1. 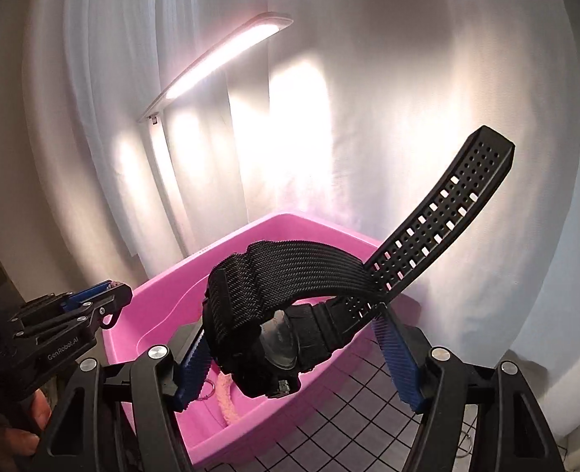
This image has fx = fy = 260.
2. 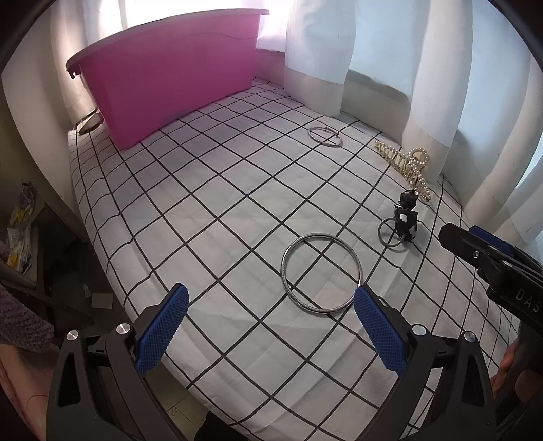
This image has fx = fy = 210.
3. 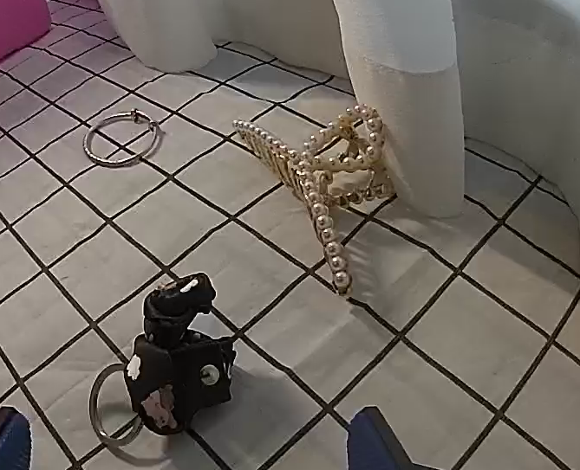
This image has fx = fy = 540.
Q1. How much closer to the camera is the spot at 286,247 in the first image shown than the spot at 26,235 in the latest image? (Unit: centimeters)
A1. 15.4 cm

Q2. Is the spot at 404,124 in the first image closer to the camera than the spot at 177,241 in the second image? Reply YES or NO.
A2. NO

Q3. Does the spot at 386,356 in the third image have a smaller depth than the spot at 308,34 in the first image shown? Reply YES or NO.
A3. YES

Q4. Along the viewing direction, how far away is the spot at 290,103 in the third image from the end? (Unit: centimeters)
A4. 31.8 cm

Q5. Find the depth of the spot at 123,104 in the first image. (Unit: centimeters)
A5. 34.6 cm

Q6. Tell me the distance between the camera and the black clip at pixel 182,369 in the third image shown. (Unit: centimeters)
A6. 16.7 cm

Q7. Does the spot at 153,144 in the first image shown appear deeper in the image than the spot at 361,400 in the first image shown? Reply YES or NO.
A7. YES

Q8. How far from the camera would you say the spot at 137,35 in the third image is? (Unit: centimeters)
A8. 33.6 cm

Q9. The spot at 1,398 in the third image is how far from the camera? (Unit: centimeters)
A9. 18.5 cm

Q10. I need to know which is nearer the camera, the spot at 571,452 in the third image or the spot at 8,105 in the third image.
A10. the spot at 571,452 in the third image

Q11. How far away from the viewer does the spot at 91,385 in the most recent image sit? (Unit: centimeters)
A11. 18.7 cm

